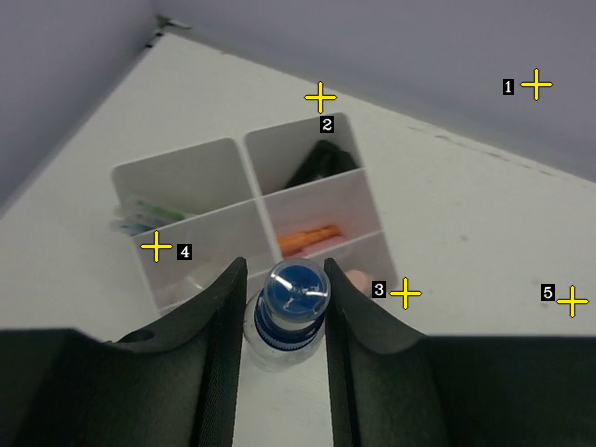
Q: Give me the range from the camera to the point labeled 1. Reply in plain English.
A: 446 millimeters from the camera.
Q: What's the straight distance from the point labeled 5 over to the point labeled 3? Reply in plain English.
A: Roughly 194 millimeters in a straight line.
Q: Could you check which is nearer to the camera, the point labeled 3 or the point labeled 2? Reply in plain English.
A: It's the point labeled 3.
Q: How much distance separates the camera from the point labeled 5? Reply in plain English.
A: About 400 millimeters from the camera.
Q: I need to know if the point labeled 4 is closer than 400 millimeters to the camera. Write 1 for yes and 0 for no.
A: 1
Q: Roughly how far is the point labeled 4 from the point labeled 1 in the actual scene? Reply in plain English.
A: Close to 478 millimeters.
